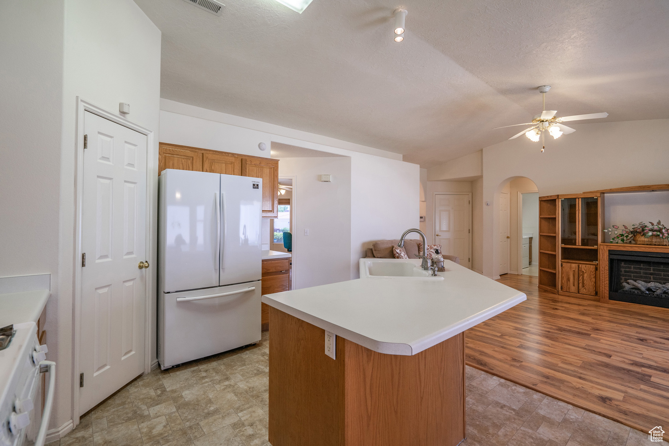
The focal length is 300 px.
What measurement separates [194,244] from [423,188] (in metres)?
6.27

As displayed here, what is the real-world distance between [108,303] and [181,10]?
2132 mm

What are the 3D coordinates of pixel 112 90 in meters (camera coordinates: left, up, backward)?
(1.50, 0.89, -2.03)

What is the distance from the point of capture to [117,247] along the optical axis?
211cm

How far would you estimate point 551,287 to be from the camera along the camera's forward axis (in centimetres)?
545

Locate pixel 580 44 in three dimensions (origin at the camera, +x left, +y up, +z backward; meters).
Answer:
(-2.16, 1.57, -2.65)

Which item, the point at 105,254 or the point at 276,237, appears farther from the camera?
the point at 276,237

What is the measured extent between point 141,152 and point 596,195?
614 centimetres

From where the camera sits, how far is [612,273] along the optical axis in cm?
458

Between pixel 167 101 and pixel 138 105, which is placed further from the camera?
pixel 167 101

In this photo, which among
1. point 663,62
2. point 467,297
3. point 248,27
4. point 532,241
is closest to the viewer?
point 467,297

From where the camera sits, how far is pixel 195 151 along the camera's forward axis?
318 centimetres

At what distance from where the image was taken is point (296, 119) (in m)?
4.14

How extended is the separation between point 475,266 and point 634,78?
486cm

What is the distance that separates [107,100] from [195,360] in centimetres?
215

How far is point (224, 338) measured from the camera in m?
2.74

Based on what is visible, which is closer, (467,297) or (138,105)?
(467,297)

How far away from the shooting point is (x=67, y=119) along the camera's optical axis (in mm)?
1733

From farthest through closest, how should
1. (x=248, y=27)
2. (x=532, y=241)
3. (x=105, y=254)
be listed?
1. (x=532, y=241)
2. (x=248, y=27)
3. (x=105, y=254)

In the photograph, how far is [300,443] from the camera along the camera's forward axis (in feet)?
4.32

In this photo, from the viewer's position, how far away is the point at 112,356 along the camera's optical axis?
81.3 inches

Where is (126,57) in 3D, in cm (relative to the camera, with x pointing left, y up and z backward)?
(148, 118, -215)

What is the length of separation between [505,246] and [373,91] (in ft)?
18.1
